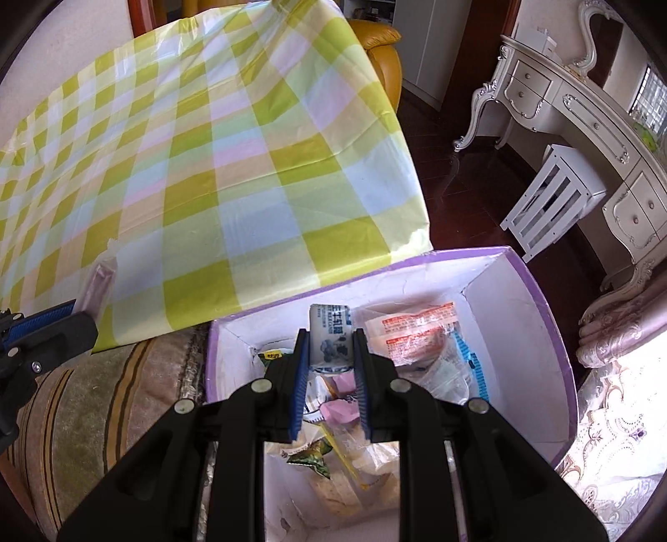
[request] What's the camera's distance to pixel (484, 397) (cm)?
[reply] about 22.9 centimetres
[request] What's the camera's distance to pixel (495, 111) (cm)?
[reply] about 105.8 centimetres
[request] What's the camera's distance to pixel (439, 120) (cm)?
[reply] about 136.5 centimetres
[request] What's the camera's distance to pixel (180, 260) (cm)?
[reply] about 17.3 centimetres
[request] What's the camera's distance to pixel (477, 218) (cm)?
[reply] about 102.5 centimetres
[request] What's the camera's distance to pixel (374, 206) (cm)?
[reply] about 20.2 centimetres
